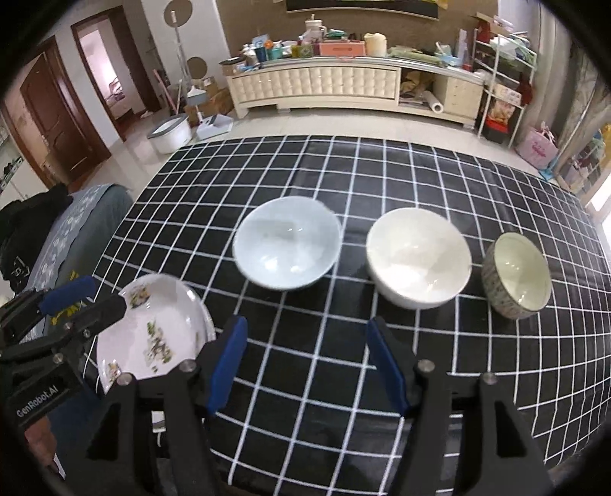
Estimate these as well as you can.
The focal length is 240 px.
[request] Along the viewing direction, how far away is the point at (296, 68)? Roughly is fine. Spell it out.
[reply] One hundred nine centimetres.
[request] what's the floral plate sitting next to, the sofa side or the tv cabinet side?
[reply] The floral plate is on the sofa side of the table.
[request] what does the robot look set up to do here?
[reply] It looks set up to pick up and sort or stack the tableware.
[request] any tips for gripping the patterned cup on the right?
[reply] Grip gently by the rim or sides; it may be breakable.
